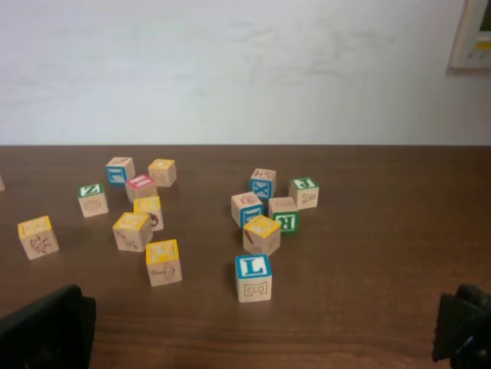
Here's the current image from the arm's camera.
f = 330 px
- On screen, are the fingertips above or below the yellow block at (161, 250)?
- The fingertips appear below the yellow block at (161, 250) in the photo.
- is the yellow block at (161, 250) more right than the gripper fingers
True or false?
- False
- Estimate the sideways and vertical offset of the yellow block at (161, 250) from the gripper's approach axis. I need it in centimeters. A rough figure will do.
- Go 9 centimeters left and 12 centimeters down.
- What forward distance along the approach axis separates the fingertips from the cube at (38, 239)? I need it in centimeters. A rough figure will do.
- 23 centimeters forward.
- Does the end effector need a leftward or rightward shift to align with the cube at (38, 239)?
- It's left for the cube at (38, 239).
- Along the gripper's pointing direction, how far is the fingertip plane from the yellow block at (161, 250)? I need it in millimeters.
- 198 millimeters or so.
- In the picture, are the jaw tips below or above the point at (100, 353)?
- The jaw tips appear above the point at (100, 353) in the picture.
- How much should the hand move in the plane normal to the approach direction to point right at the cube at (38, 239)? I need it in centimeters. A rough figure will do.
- Move the gripper 23 centimeters left and 13 centimeters down.
